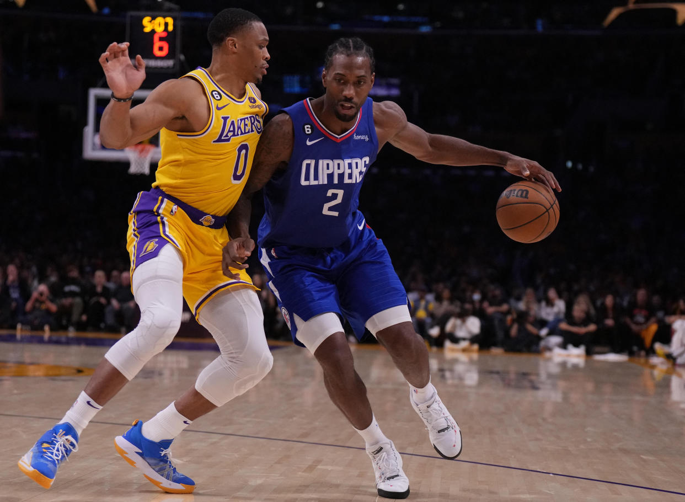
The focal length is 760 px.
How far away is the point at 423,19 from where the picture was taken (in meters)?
22.2

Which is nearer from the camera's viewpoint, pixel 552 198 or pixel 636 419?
pixel 552 198

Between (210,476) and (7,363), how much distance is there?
6.00 metres

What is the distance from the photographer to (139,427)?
369cm

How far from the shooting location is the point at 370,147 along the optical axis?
398 cm

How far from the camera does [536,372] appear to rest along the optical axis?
10141 mm

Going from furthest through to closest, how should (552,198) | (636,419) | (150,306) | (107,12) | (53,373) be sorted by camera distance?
(107,12), (53,373), (636,419), (552,198), (150,306)

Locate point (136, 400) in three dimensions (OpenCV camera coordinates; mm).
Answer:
(-1721, 1246, 6328)

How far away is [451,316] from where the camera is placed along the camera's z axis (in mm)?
13672

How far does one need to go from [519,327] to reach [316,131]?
1073cm

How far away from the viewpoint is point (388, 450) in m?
3.71

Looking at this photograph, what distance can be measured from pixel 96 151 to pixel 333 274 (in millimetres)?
9091

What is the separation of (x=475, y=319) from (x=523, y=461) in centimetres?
924

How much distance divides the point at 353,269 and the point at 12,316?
12.4m

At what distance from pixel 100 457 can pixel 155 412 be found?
156 centimetres

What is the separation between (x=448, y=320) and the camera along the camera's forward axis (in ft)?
45.0

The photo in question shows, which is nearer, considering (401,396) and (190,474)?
(190,474)

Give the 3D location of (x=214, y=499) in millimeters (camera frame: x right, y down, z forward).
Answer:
(-573, 1109, 3383)

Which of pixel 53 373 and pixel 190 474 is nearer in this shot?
pixel 190 474

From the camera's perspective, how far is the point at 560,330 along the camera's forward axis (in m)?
13.7

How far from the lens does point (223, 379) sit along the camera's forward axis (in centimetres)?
369

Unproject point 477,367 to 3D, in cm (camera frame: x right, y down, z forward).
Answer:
(188, 162, 1049)

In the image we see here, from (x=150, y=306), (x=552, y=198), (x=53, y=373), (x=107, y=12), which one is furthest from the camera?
(x=107, y=12)
